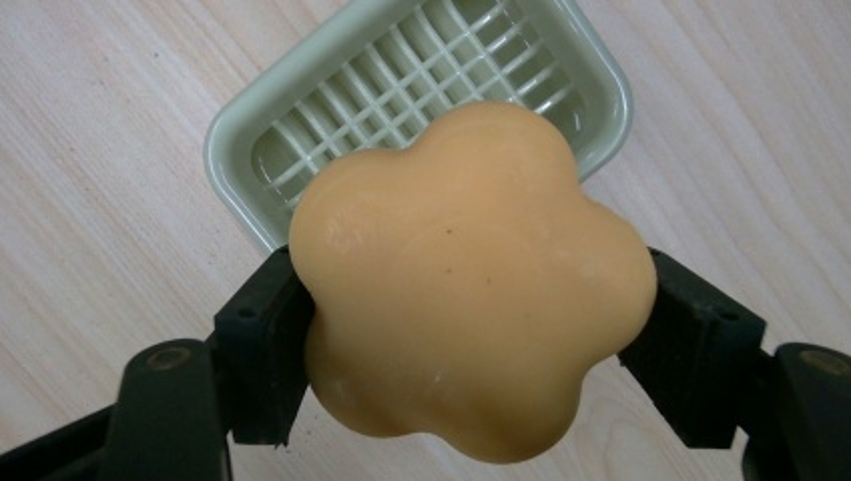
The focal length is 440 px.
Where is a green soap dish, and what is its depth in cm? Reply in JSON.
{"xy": [402, 59], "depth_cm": 14.9}
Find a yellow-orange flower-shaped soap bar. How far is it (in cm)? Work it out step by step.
Position in the image: (476, 275)
Edges: (353, 154), (565, 429)
Size in pixels = √((565 − 353)² + (429 − 154)²) = 347 px
True size ≈ 5.9 cm
Distance = focal length × true size ÷ size in pixels = 440 × 5.9 ÷ 347 = 7.5 cm
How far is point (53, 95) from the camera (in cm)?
16.3
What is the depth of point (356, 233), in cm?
7.0
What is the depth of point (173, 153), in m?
0.166
